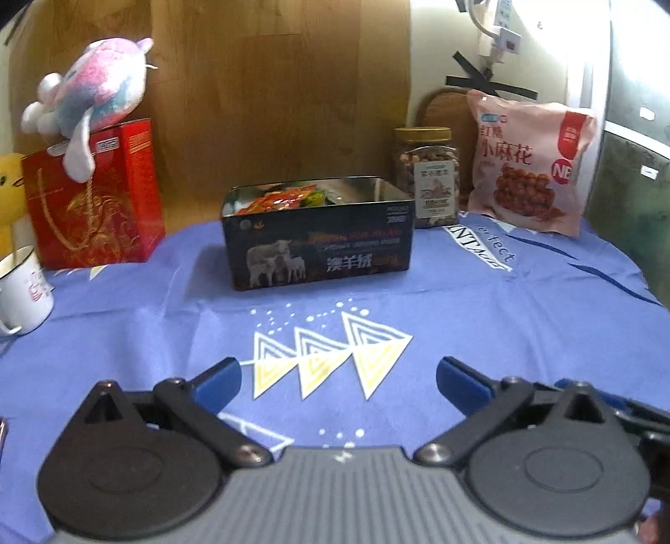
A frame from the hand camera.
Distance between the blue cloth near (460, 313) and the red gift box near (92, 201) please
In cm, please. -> Estimated: 47.4 centimetres.
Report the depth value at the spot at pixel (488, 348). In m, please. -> I'd say 0.254 metres.
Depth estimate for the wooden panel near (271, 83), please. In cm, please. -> Approximately 38.8 centimetres.
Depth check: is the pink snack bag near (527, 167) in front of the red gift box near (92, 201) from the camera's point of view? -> no
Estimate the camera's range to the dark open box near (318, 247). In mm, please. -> It's 317 millimetres away.
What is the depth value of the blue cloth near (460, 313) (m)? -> About 0.291 metres.
